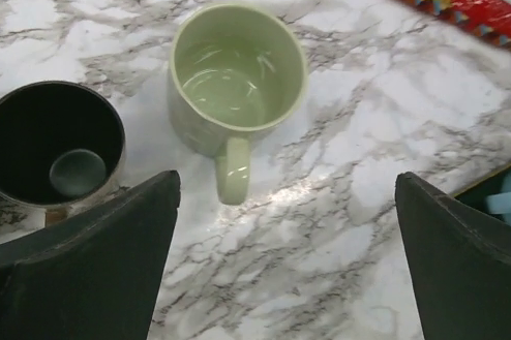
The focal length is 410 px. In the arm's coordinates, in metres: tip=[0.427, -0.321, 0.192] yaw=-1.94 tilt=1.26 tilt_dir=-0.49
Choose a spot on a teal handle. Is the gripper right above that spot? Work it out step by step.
Teal handle: pixel (504, 204)
Where the gripper would land: (212, 234)
Gap right in the picture ~ 0.242 m
Gap up in the picture ~ 0.029 m
Picture right, in the arm's axes = (cos(yaw), sin(yaw)) = (cos(-1.94), sin(-1.94)) = (-0.361, -0.933)
Picture up, in the arm's axes = (-sin(yaw), cos(yaw)) = (0.933, -0.361)
Move = gap right * picture right + gap up * picture up = 0.242 * (-0.361, -0.933) + 0.029 * (0.933, -0.361) = (-0.060, -0.236) m
Goal = tip + move = (0.427, -0.321) + (-0.060, -0.236) = (0.367, -0.557) m
Length of the move = sqrt((-0.060)**2 + (-0.236)**2) = 0.244 m
Lined up (within 0.02 m)? 0.244 >= 0.02, so no
